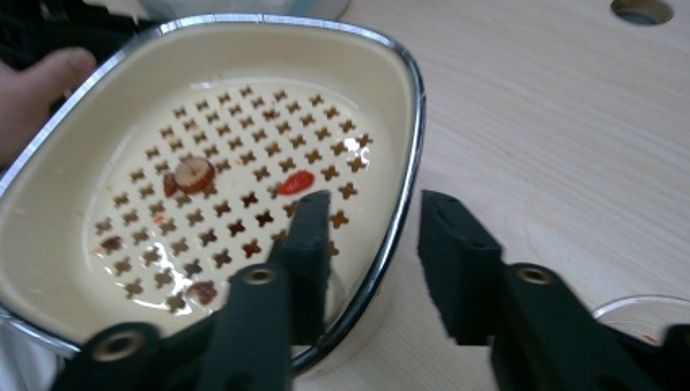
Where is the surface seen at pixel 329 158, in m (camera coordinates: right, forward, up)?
(-0.005, 0.138, 0.015)

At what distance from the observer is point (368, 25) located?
35.7cm

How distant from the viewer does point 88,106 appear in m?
0.148

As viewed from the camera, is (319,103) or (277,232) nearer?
(277,232)

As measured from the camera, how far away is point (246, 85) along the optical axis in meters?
0.174

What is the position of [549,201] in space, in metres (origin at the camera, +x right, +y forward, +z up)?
(0.140, 0.239, -0.003)

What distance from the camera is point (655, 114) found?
0.265 m

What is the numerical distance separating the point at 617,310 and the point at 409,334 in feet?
0.393

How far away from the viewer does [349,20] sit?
0.364 metres

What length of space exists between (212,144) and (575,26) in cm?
34.6

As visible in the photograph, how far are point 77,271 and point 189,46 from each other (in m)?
0.108

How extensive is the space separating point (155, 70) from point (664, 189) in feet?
1.036

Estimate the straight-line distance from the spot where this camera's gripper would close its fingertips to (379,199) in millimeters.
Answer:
9

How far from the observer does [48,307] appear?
0.102 meters

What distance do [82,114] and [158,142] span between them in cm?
3.0

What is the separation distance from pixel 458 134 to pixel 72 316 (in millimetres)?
256

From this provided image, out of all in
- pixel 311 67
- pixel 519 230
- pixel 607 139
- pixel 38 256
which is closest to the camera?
pixel 38 256

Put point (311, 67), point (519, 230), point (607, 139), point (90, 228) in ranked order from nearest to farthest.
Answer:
point (90, 228) < point (311, 67) < point (519, 230) < point (607, 139)

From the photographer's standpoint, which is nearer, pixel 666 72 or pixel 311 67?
pixel 311 67

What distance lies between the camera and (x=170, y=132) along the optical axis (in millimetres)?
165

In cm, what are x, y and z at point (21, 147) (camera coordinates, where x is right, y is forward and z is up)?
(-25.0, 27.3, 3.8)

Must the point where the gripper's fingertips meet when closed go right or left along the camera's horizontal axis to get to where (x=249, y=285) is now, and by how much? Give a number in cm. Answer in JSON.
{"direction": "left", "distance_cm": 2.7}

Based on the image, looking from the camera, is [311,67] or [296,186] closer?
[296,186]

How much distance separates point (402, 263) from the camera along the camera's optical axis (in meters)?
0.229

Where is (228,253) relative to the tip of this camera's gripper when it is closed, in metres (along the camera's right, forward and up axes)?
(-0.047, 0.004, -0.011)

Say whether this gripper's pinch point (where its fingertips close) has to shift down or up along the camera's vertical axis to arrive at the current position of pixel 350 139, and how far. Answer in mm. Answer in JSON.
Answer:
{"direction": "up", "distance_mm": 32}

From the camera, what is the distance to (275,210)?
125 mm
